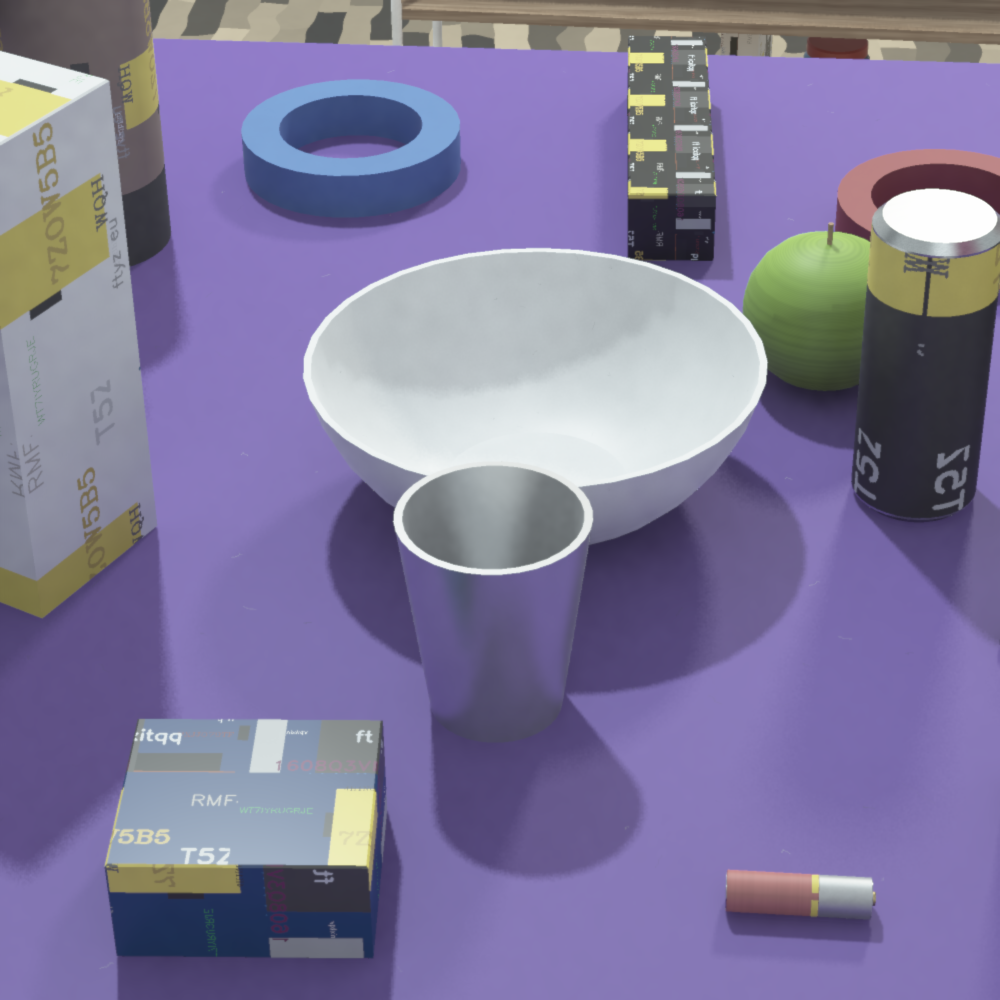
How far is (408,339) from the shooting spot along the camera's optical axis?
1.115 metres

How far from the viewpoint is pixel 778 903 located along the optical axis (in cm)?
86.0

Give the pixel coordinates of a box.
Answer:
(669,150)

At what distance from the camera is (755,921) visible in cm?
86.5

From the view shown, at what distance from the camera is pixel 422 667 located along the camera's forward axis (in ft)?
3.230

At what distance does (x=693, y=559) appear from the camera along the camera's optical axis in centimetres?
104.2

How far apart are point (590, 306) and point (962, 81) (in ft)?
1.301

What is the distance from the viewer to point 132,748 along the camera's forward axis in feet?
2.888

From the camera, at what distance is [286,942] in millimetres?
849

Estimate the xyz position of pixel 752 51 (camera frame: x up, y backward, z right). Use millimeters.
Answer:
(471, -2638, 265)

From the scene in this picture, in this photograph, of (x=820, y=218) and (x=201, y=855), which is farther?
(x=820, y=218)

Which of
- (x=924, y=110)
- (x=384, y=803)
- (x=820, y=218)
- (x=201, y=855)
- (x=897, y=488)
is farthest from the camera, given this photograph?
(x=924, y=110)

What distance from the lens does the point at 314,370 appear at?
1.051 m

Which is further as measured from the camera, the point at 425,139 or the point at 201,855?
the point at 425,139

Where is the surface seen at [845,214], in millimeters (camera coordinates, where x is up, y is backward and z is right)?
(141, -1242, 171)

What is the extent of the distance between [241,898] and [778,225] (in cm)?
56.9

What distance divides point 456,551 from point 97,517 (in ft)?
0.535

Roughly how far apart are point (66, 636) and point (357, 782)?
19.2cm
